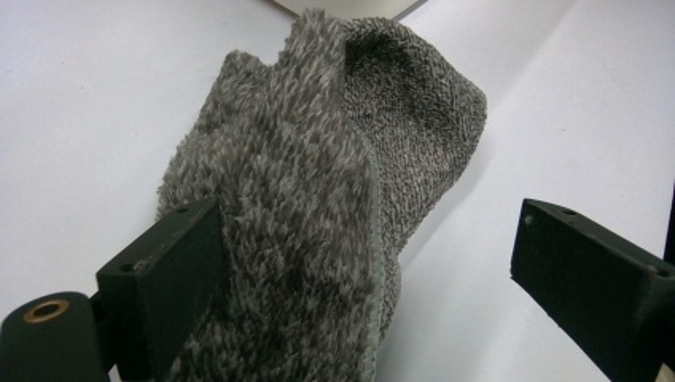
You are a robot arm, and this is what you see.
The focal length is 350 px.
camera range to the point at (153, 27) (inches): 8.9
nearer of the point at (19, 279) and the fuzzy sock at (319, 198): fuzzy sock at (319, 198)
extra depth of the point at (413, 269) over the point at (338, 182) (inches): 1.6
